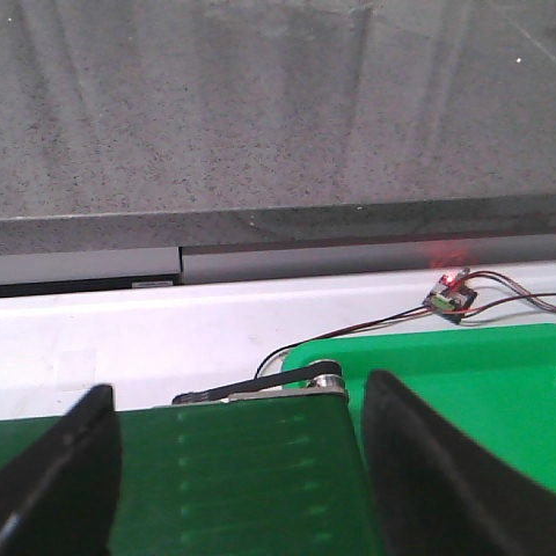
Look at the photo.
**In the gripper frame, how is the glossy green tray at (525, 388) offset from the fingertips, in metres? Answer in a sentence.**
The hand-frame displacement from the fingertips to the glossy green tray at (525, 388) is 0.227 m right, 0.179 m down and 0.288 m forward.

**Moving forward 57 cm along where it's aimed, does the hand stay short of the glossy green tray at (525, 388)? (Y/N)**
N

